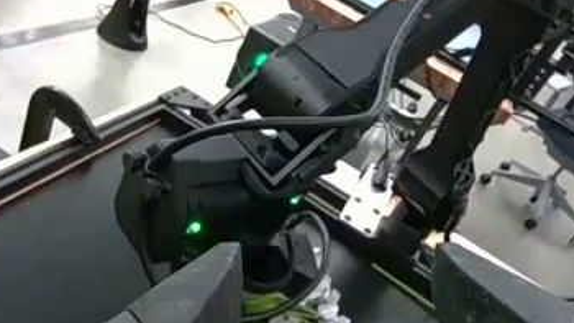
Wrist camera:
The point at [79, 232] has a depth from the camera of 0.52 meters.
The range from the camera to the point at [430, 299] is 0.65 meters.
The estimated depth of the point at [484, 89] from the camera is 0.52 meters.
